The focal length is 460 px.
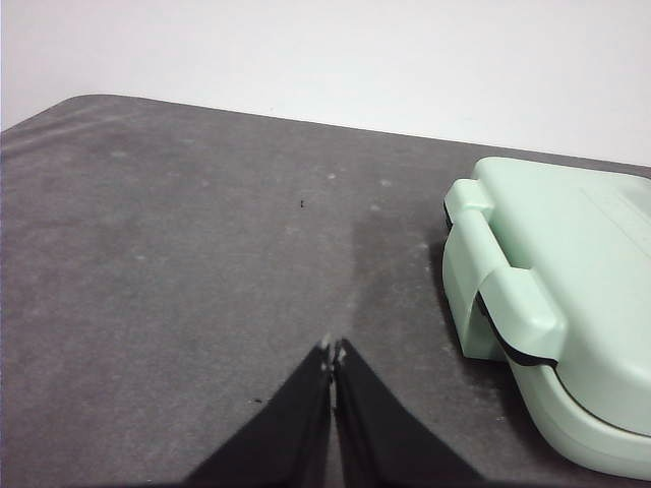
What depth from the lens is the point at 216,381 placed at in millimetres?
264

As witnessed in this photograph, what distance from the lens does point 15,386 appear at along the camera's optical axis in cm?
24.4

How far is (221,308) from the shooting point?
1.037ft

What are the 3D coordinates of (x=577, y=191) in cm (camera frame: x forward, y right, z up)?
(34.7, 18.2, 4.0)

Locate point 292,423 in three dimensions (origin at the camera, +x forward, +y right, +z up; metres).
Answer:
(0.080, -0.007, -0.031)

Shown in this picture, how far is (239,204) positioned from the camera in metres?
0.446

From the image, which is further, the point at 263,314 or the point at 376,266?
the point at 376,266

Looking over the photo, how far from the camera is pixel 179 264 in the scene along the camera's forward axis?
1.154 feet

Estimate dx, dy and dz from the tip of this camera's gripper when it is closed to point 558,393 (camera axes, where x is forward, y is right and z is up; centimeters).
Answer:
(9.4, 10.4, -4.0)

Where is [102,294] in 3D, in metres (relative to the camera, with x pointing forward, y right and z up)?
(0.314, -0.156, -0.034)

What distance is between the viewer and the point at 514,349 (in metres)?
0.228

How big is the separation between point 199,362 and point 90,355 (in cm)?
6.2

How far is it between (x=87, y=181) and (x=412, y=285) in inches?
12.73

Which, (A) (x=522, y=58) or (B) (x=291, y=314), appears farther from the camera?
(A) (x=522, y=58)

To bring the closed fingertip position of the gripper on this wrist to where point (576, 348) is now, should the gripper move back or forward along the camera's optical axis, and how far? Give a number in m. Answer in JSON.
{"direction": "forward", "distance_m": 0.088}

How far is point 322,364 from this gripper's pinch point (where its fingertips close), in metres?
0.021

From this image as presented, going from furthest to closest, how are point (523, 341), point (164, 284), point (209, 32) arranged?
point (209, 32) → point (164, 284) → point (523, 341)

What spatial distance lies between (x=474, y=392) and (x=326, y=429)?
8.00 inches

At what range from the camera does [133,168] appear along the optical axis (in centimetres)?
48.5

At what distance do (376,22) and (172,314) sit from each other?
50.2 centimetres

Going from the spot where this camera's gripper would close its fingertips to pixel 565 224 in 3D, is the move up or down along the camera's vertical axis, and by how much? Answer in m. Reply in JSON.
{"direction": "up", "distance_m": 0.043}

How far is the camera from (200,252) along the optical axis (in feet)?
1.214

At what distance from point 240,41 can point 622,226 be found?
53.5cm

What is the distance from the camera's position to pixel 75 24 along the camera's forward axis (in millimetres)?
627

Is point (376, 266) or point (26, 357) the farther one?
point (376, 266)

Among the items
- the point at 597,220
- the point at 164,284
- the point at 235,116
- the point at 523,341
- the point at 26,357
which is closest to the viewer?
the point at 523,341

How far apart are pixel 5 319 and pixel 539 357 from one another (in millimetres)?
305
